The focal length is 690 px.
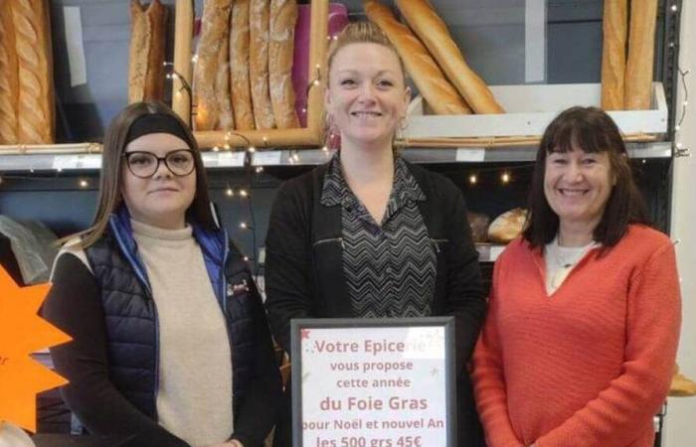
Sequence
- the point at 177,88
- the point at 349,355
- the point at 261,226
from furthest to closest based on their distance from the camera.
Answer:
the point at 261,226
the point at 177,88
the point at 349,355

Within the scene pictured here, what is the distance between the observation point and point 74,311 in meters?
1.23

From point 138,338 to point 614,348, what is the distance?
89cm

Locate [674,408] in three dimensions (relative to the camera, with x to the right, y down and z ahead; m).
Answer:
(1.23, 0.70, 2.61)

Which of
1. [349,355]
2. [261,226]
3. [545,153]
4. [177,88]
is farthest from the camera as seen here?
[261,226]

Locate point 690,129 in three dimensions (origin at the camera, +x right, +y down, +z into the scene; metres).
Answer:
(1.24, -0.34, 2.52)

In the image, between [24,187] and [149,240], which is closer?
[149,240]

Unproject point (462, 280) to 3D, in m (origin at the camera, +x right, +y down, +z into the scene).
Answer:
(0.25, 0.12, 1.50)

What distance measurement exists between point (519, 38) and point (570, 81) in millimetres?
232

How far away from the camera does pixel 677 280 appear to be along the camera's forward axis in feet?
4.39

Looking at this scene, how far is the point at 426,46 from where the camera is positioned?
2.25 m

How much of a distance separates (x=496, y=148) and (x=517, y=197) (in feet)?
1.70

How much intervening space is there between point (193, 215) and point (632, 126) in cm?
121

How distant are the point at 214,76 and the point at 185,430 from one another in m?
1.27

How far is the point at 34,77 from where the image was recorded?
95.3 inches

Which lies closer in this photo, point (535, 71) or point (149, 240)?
point (149, 240)

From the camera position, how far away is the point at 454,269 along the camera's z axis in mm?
1491

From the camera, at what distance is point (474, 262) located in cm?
151

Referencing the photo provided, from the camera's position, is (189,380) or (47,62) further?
(47,62)

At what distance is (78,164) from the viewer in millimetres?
2184

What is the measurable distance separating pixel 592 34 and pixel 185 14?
53.2 inches

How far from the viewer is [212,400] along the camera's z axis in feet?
4.39

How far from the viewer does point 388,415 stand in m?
1.19
